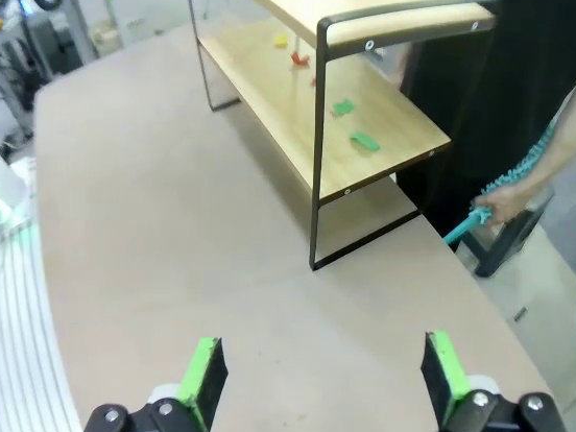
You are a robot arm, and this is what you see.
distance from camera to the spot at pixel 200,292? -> 52 cm
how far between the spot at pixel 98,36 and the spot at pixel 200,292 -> 286 cm
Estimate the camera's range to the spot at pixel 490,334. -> 46 cm
